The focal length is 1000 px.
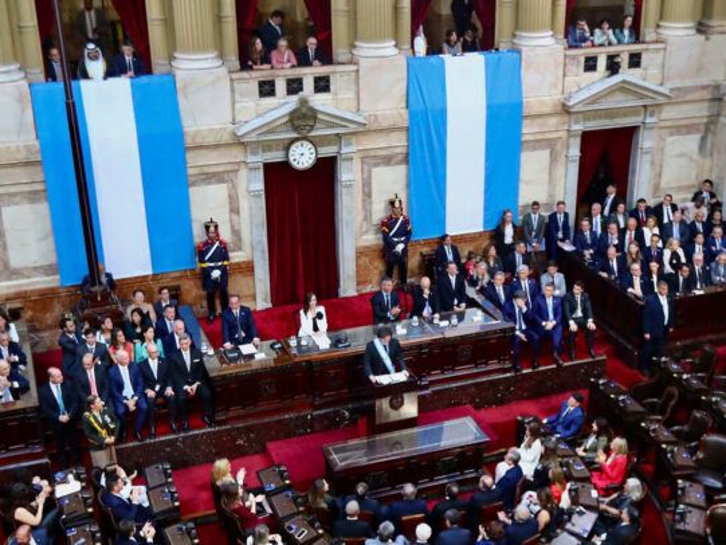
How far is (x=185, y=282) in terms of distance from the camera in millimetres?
17304

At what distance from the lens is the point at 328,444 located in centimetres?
1320

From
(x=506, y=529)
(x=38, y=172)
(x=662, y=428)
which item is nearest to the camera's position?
(x=506, y=529)

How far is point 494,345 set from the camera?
15.3 m

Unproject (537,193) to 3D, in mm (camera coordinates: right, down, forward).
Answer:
(3291, -1482, 18947)

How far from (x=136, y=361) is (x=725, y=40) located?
12463 mm

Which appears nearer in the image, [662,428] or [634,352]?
[662,428]

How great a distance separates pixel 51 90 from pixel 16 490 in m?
6.69

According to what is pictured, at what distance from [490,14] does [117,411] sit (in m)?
10.2

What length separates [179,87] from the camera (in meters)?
16.2

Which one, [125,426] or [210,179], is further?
[210,179]

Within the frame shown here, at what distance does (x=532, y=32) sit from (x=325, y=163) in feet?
14.4

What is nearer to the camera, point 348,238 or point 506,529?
point 506,529

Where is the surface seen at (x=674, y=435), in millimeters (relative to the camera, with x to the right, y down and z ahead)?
(4092, 2145, 13247)

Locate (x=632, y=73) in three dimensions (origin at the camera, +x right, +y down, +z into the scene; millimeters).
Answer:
(5008, -3702, 18693)

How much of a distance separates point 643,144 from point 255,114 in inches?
300

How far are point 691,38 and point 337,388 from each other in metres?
9.82

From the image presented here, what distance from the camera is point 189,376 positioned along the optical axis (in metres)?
13.8

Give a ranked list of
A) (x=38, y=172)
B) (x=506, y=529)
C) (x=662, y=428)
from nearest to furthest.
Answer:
(x=506, y=529) → (x=662, y=428) → (x=38, y=172)

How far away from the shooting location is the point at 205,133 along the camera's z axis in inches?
645

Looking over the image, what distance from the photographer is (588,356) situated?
1595 centimetres

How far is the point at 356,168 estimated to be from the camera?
1755 cm

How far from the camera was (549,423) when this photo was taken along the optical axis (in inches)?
550
